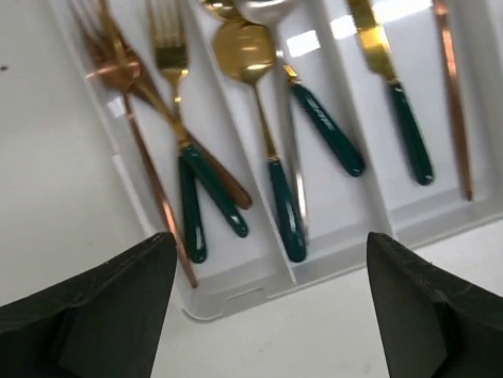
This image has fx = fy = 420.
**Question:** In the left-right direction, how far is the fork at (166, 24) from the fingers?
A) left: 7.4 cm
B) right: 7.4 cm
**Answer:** A)

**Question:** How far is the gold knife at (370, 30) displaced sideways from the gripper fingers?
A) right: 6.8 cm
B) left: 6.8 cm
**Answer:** A)

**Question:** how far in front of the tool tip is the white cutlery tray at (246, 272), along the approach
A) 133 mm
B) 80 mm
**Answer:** B)

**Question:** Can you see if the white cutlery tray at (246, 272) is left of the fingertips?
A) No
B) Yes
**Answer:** B)

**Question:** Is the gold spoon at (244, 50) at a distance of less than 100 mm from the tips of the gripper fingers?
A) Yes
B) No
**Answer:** B)

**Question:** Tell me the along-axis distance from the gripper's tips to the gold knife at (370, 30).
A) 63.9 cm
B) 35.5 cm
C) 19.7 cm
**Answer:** C)

